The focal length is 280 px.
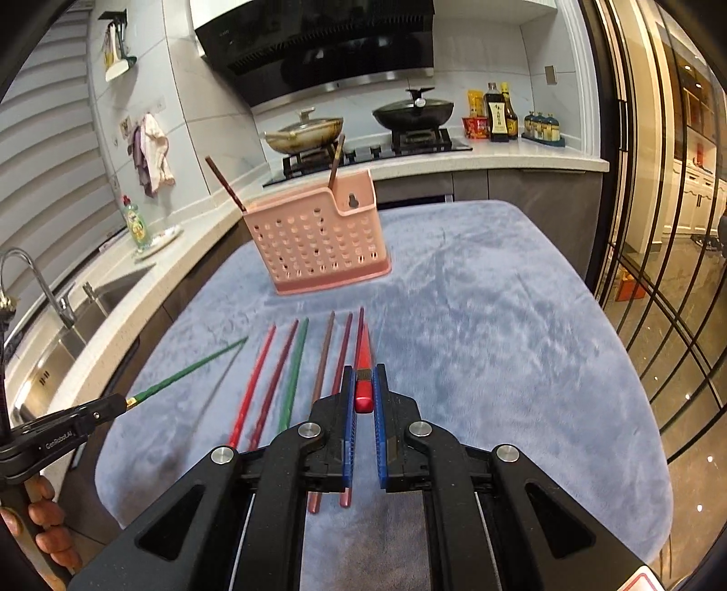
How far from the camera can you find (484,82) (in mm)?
961

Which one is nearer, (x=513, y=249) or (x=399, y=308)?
(x=399, y=308)

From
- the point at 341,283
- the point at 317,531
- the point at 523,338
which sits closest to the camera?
the point at 317,531

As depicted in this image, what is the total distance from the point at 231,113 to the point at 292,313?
1.13 metres

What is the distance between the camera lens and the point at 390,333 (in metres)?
0.32

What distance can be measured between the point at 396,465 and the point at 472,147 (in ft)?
3.27

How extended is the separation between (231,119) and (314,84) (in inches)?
16.00

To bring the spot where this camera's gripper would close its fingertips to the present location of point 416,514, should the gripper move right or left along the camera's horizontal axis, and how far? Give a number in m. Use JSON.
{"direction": "right", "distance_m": 0.036}

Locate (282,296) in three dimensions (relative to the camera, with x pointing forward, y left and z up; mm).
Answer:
(433, 131, 15)

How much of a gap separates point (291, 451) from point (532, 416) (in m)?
0.21

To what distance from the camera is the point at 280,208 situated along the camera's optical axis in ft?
1.12

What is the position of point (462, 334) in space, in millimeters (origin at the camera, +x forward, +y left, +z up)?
(287, -103, -31)

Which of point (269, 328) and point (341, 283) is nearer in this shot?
point (269, 328)

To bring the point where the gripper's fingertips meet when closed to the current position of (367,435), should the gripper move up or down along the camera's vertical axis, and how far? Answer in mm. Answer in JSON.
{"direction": "down", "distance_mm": 76}

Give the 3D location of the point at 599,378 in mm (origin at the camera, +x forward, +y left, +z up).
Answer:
(195, -226, -70)

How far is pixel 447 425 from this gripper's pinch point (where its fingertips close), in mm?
124

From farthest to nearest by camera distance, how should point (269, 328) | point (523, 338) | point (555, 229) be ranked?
point (555, 229) → point (269, 328) → point (523, 338)

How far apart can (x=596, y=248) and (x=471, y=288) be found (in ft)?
3.39

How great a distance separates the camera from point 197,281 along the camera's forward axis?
0.60m

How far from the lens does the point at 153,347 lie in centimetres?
44.6

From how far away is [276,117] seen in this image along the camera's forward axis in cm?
113.9

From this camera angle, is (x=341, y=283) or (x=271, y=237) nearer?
(x=271, y=237)

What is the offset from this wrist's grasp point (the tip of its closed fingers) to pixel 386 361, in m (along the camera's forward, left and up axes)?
(0.156, -0.021, -0.021)

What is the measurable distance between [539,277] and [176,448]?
502 mm

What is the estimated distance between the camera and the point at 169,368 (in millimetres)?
354

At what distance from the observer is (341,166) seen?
2.885 ft

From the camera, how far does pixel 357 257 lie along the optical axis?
0.39 m
